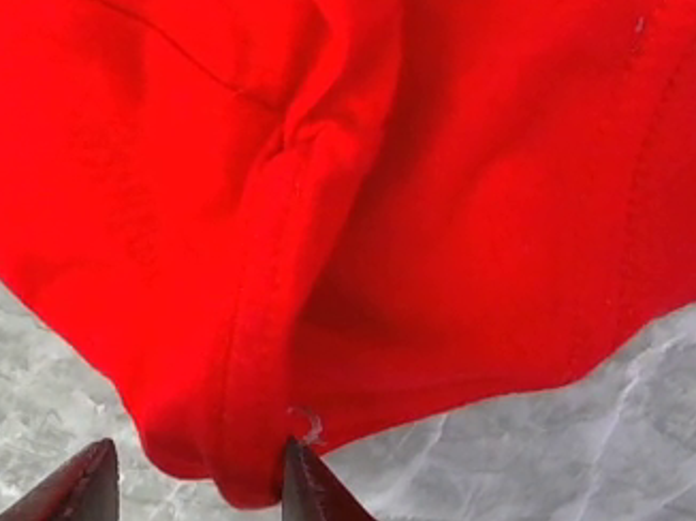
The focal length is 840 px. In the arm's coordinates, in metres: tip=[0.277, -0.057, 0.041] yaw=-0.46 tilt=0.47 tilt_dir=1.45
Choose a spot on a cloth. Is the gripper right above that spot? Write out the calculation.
Cloth: pixel (344, 144)
Spot straight below the gripper: (204, 441)
Gap right in the picture ≈ 0.023 m
Gap up in the picture ≈ 0.053 m
Picture right, in the arm's axes = (cos(yaw), sin(yaw)) = (cos(-0.46), sin(-0.46)) = (0.896, -0.444)
Picture up, in the arm's axes = (-sin(yaw), cos(yaw)) = (0.444, 0.896)
Move = gap right · picture right + gap up · picture up = 0.023 · (0.896, -0.444) + 0.053 · (0.444, 0.896) = (0.044, 0.037) m
New position = tip + move = (0.277, -0.057) + (0.044, 0.037) = (0.321, -0.020) m
Distance to move = √(0.044² + 0.037²) = 0.057 m
Lined up (within 0.02 m)? 0.057 ≥ 0.02, so no
